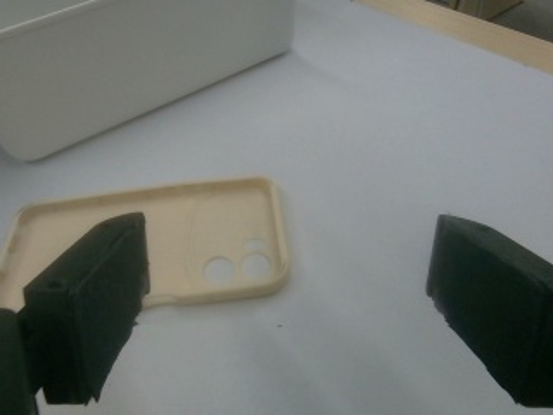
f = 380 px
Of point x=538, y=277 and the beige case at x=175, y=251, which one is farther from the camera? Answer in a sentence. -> Comparing how far the beige case at x=175, y=251 and point x=538, y=277 are from the camera, the farther is the beige case at x=175, y=251.
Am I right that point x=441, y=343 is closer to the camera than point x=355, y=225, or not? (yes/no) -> Yes
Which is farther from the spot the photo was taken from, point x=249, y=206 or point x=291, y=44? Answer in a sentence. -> Of point x=249, y=206 and point x=291, y=44, the one with the larger depth is point x=291, y=44.
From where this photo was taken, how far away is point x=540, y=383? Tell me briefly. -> Measured from the camera, point x=540, y=383 is 0.071 metres away.
